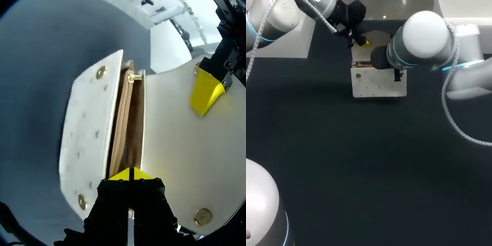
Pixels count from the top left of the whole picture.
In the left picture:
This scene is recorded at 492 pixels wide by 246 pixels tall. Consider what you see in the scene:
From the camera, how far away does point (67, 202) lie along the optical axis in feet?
0.565

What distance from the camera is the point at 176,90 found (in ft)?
0.379

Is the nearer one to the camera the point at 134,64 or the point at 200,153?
the point at 200,153

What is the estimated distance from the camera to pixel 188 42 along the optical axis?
1075mm

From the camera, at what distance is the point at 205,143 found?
0.264 feet

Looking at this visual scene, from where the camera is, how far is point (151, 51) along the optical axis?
0.426m

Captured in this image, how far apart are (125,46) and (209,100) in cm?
35.9

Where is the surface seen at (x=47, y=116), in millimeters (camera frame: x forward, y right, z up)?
(171, -145, 15)

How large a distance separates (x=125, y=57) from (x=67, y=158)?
336mm

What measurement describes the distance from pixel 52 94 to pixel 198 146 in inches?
9.70

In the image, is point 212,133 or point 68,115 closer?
point 212,133

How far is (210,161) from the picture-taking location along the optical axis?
0.236 ft

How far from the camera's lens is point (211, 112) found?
7.9cm

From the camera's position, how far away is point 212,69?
0.059 metres

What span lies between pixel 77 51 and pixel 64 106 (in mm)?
144

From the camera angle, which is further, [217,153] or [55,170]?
[55,170]

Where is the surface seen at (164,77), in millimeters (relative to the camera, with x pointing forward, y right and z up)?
(132, 55, 64)
